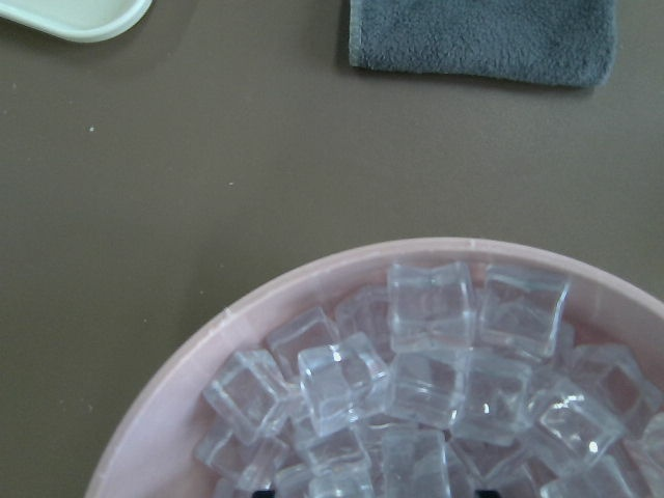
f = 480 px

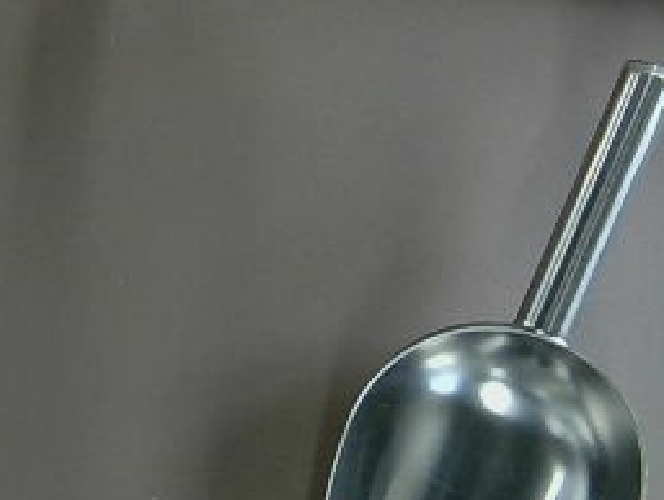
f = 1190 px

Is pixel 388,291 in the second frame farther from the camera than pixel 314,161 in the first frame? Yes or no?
yes
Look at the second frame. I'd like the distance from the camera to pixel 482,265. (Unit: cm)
44.1 cm
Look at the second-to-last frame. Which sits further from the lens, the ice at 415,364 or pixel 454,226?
pixel 454,226
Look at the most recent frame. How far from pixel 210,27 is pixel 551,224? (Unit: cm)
14.4 cm
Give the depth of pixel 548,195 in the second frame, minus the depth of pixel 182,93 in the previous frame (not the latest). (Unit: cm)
20.7 cm
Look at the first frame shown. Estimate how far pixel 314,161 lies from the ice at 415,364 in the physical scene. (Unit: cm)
11.8 cm
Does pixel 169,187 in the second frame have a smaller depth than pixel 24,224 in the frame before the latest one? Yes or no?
no
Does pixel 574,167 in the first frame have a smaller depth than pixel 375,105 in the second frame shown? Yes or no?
yes
